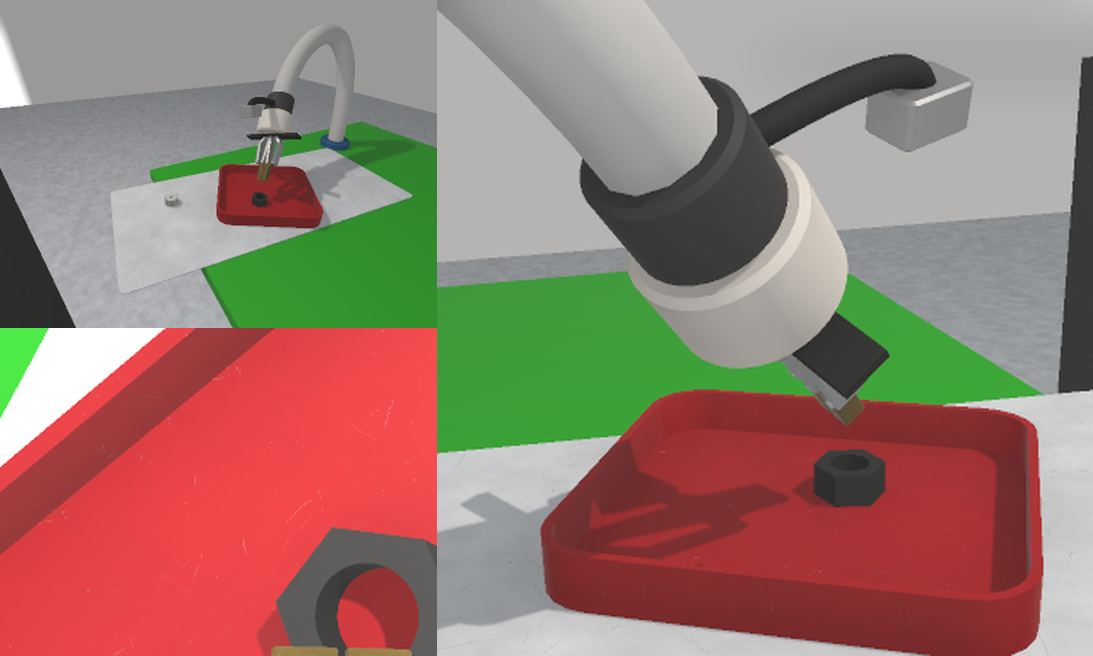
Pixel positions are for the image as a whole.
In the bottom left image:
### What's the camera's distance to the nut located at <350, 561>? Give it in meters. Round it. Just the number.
0.17

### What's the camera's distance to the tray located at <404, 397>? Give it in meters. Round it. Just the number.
0.19

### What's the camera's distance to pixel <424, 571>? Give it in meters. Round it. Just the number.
0.17

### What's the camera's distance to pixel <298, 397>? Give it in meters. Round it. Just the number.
0.20

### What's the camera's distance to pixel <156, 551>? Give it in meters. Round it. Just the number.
0.21

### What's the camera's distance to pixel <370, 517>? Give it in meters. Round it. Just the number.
0.19

